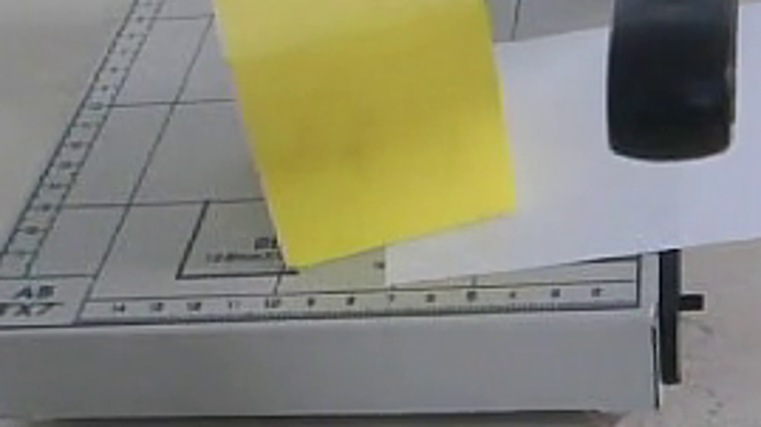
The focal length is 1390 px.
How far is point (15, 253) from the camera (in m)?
0.373
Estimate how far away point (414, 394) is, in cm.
34.8
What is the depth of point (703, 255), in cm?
39.2
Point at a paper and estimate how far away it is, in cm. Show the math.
Location: (352, 15)
Opposite edges: (243, 110), (491, 44)
Size in the image = sqrt((491 - 243)^2 + (110 - 44)^2) = 257 px
Physical size: about 5.9 cm
Distance = focal length * physical size / size in the image = 1390 * 5.9 / 257 = 31.9 cm
